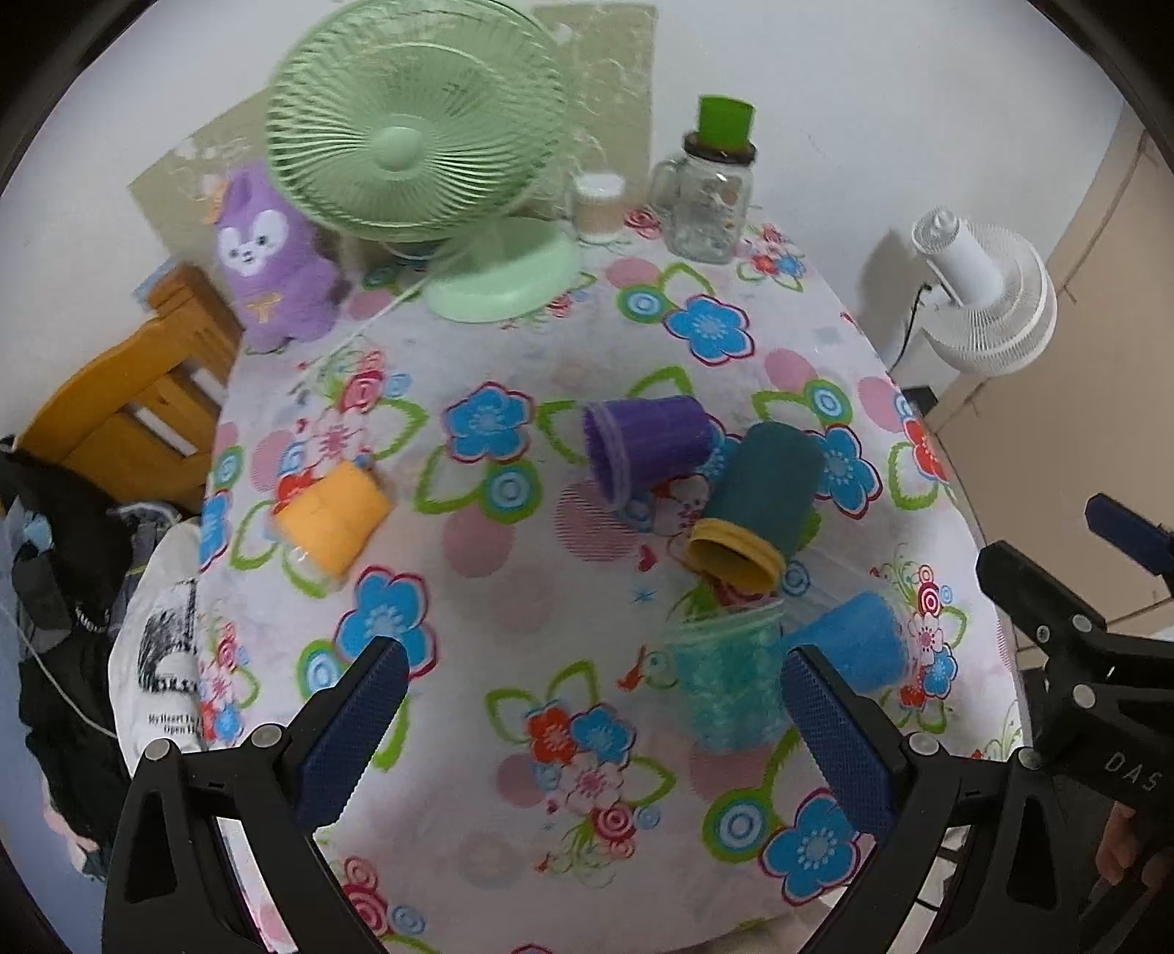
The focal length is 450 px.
### Width across the purple cup, please.
5.6 centimetres

### From end to end, how long is the purple cup?
9.2 centimetres

### Which is closer to where the photo was taken from, the green desk fan or the purple plush toy?
The green desk fan

### What's the camera's distance to the purple cup?
27.4 centimetres

